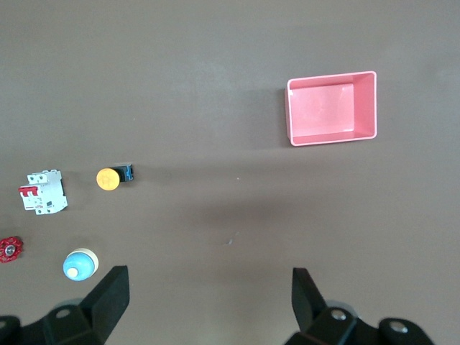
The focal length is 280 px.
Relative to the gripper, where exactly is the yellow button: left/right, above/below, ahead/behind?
7.8 inches to the left / 0.6 inches up / 12.5 inches forward
